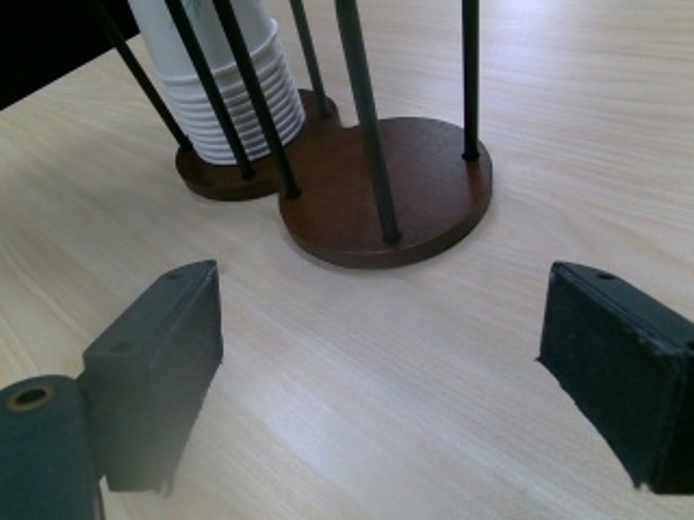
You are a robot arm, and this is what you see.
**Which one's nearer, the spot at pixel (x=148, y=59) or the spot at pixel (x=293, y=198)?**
spot at pixel (x=293, y=198)

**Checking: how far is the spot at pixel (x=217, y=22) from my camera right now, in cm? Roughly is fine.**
22

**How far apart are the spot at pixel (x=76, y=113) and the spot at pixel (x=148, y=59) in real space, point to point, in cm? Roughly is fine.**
10

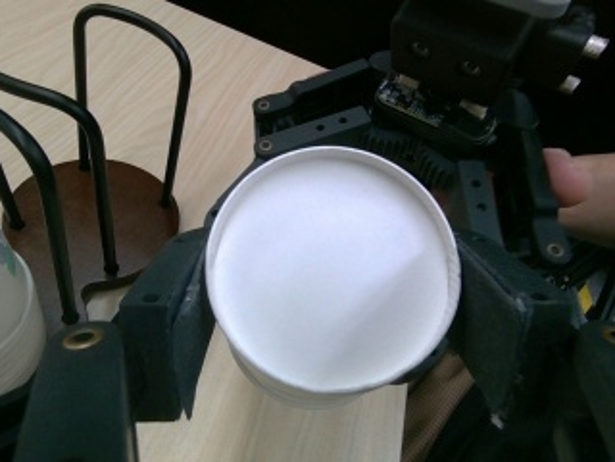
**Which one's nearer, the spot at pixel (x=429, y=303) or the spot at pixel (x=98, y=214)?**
spot at pixel (x=429, y=303)

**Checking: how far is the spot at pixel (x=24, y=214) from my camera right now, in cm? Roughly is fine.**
25

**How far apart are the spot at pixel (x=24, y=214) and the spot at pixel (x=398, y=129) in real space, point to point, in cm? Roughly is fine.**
23

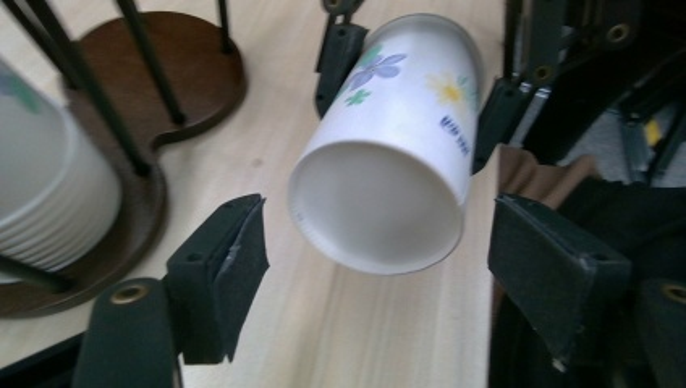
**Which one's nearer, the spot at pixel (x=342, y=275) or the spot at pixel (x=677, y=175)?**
spot at pixel (x=342, y=275)

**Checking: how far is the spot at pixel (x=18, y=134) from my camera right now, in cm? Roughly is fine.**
11

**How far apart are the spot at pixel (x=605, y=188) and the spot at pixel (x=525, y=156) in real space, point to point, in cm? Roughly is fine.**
7

